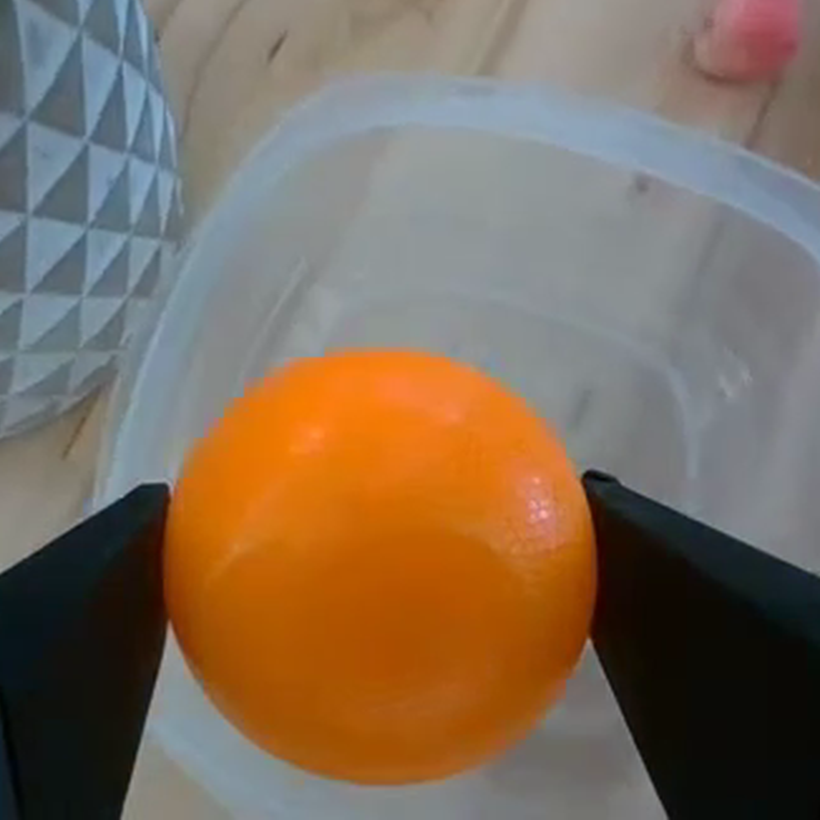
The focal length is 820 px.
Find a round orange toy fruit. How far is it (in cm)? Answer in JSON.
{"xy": [383, 564], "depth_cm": 7.9}
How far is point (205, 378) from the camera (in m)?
0.222
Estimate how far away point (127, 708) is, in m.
0.086
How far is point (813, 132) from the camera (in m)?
0.243
